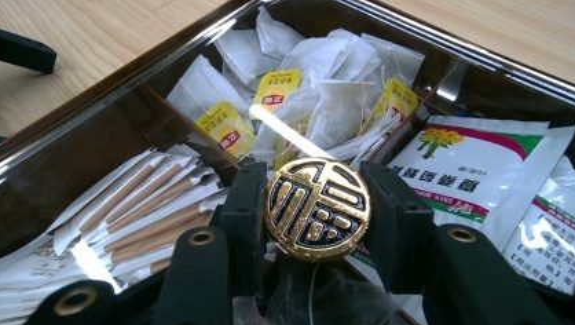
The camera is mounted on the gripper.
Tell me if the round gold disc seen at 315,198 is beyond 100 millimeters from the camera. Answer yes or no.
no
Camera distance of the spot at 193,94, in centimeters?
about 17.1 centimeters
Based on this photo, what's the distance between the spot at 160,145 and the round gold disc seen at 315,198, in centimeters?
about 14.1 centimeters
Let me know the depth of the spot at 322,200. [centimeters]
about 8.6 centimeters
